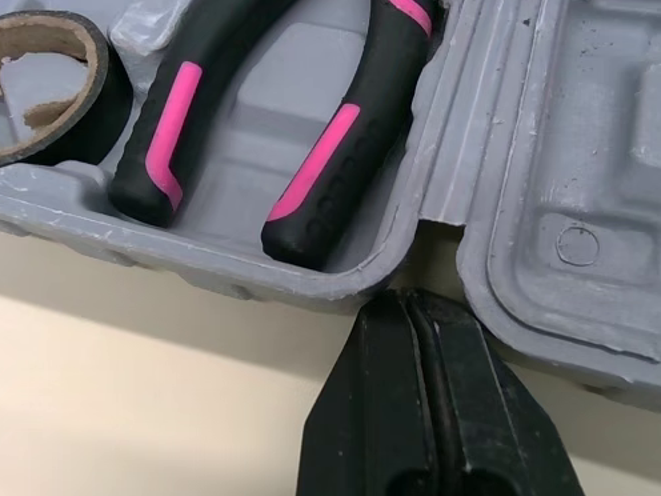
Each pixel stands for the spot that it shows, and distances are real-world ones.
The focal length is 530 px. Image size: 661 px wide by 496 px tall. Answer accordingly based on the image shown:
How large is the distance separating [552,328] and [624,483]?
3.1cm

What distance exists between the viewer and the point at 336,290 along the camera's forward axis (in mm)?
80

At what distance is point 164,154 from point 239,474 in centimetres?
6.0

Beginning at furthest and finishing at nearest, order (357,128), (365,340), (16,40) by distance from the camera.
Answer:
(16,40), (357,128), (365,340)

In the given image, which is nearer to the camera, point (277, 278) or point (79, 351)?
point (277, 278)

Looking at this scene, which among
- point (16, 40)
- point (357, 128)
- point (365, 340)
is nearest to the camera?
point (365, 340)

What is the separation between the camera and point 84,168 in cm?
10.3

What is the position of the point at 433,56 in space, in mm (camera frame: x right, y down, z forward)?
(20, -38, 103)

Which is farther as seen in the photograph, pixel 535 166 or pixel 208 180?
pixel 208 180

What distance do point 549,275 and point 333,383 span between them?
43 millimetres

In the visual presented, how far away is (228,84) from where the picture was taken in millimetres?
118

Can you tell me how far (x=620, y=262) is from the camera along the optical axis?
0.293ft

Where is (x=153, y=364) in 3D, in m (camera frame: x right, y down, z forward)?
(-0.035, 0.023, 0.105)

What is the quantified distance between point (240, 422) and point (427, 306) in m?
0.04

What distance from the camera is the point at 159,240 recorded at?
88 millimetres

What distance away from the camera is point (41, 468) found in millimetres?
100

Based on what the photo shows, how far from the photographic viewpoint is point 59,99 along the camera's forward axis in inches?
4.50

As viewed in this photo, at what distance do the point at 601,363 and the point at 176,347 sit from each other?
0.250ft

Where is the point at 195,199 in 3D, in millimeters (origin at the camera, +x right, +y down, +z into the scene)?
(-28, -10, 111)

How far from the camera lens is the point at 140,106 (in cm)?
11.9

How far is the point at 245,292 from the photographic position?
0.313 feet
